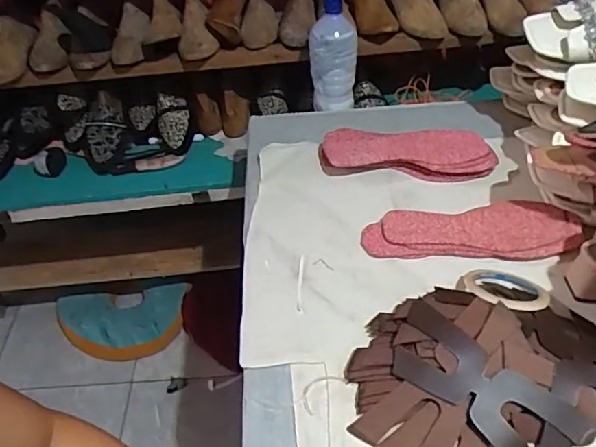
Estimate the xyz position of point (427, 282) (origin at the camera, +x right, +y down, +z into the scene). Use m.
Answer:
(0.164, 0.074, 0.693)

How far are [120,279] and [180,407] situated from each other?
15.22 inches

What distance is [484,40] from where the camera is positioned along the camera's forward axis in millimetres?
1081

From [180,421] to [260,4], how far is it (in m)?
1.056

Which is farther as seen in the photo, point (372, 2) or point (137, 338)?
point (137, 338)

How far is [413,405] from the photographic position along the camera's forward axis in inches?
22.66

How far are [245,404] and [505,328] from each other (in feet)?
0.974

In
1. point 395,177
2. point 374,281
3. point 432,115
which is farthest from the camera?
point 432,115

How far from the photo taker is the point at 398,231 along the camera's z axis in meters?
0.748

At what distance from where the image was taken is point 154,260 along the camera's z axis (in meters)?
1.537

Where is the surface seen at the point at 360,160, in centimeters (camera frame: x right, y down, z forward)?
(9.8, -9.9, 86.0)

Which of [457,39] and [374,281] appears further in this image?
[457,39]

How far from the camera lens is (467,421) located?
1.821 ft

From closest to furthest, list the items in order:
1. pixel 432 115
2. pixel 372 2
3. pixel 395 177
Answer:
pixel 395 177 < pixel 432 115 < pixel 372 2

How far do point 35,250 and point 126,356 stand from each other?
1.341ft

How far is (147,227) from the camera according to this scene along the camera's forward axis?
63.40 inches

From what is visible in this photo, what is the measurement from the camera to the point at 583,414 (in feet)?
1.809

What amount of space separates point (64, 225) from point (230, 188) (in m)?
0.720

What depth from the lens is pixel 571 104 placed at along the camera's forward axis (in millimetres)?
744

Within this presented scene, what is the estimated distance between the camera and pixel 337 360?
0.630 meters

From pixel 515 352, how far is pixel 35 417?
454 mm

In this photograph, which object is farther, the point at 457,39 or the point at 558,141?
the point at 457,39

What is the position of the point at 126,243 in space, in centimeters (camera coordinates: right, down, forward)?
(-50.4, 6.0, 160.8)
